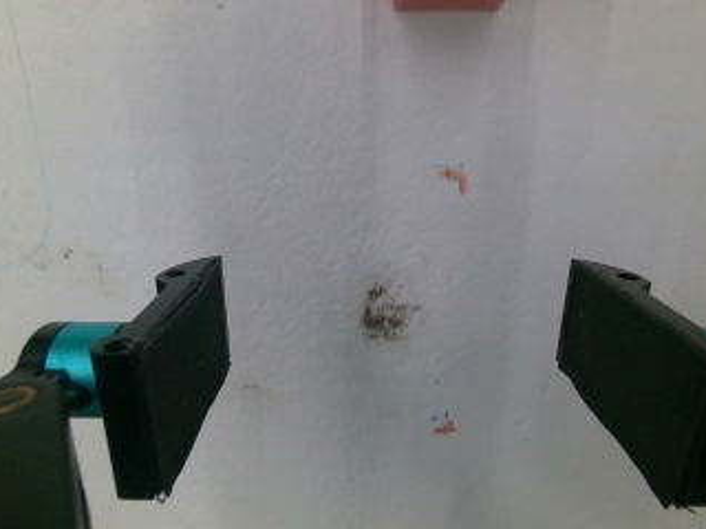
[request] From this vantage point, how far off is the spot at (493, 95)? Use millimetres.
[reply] 150mm.
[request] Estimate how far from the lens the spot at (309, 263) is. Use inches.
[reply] 6.9in.
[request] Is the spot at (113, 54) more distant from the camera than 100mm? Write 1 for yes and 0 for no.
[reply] 1
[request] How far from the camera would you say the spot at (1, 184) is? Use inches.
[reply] 7.1in.
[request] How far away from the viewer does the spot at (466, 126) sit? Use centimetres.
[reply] 15.4cm.
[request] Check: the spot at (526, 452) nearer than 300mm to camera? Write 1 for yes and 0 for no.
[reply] 1
